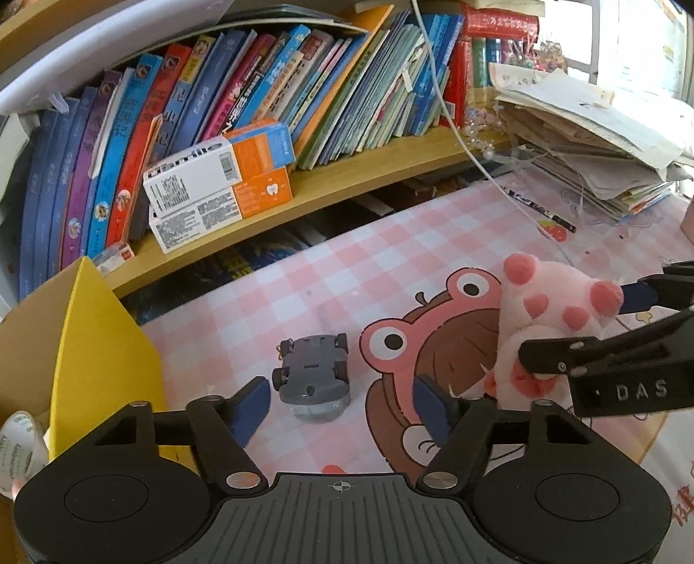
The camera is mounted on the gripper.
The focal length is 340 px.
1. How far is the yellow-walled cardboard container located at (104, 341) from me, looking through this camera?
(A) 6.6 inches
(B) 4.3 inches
A
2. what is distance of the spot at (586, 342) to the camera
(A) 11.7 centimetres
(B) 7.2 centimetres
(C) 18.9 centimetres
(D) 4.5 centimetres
A
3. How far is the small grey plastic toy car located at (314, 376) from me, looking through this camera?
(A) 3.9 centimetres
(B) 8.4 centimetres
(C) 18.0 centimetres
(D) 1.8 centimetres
C
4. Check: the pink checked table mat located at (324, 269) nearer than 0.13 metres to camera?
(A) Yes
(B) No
B
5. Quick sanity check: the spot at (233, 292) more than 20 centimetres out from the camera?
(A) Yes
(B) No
A
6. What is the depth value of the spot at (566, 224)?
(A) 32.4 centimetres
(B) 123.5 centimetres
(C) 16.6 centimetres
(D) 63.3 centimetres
A
